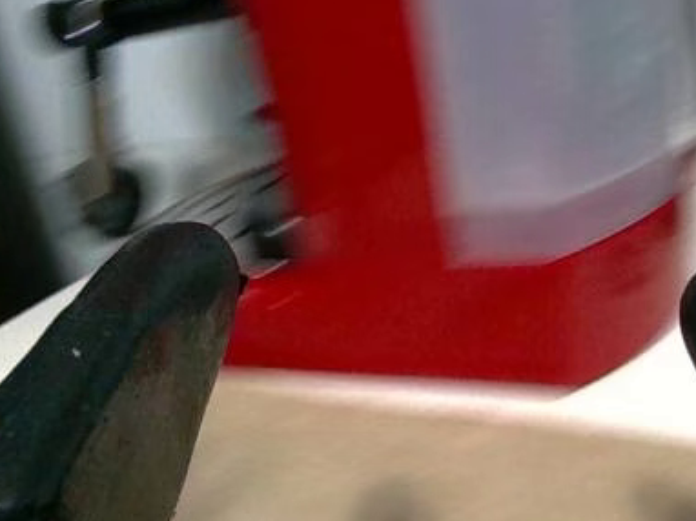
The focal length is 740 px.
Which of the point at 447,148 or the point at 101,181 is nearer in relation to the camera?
the point at 447,148

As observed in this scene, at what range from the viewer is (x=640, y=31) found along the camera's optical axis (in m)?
0.222

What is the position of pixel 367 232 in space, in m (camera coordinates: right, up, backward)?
(0.007, 0.010, -0.258)

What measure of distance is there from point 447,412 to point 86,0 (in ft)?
0.936

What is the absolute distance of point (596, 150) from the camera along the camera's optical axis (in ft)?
0.738

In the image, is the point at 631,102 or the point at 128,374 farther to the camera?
the point at 631,102

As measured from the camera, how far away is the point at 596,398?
238 millimetres

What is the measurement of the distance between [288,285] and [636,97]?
0.468ft

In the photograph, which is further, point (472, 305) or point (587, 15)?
point (472, 305)

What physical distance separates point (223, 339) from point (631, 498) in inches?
5.50

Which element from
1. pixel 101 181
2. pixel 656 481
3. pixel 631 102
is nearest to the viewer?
pixel 656 481

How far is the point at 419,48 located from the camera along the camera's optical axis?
0.221 m

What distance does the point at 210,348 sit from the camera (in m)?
0.092

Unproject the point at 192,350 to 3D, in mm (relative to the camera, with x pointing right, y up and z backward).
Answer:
(-17, -10, -85)

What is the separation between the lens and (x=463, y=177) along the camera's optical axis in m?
0.234

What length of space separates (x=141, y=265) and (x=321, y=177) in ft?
0.583

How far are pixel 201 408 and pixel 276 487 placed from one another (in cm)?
14.8

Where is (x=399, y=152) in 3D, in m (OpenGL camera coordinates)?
(0.017, 0.036, -0.239)

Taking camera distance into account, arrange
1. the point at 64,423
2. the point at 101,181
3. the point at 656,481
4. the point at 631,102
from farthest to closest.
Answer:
the point at 101,181 → the point at 631,102 → the point at 656,481 → the point at 64,423

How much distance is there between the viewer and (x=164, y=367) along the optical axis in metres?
0.077

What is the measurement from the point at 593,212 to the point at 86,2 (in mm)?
289

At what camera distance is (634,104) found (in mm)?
227

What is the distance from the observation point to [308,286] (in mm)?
279
